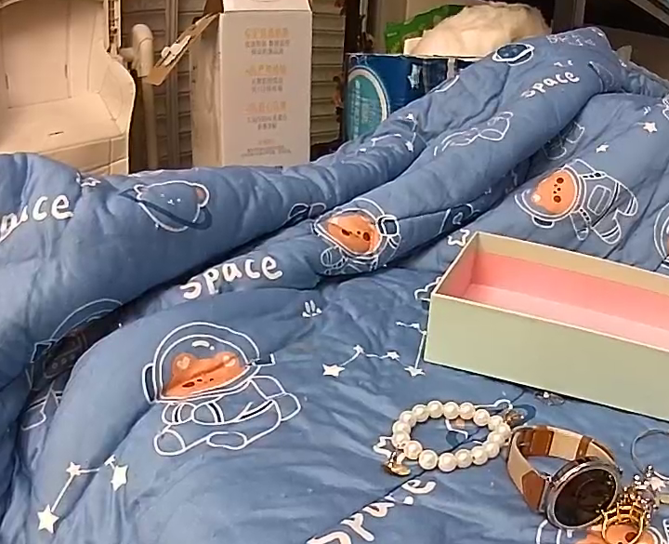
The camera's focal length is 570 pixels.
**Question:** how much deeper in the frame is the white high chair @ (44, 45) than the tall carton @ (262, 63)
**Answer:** 52.5 centimeters

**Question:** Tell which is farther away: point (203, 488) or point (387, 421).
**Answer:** point (387, 421)

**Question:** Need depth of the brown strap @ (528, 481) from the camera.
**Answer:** 24.6 centimeters

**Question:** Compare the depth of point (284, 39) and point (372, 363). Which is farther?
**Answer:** point (284, 39)

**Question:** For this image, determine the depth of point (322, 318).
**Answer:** 40.2 centimeters

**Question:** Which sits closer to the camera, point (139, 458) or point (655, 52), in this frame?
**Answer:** point (139, 458)

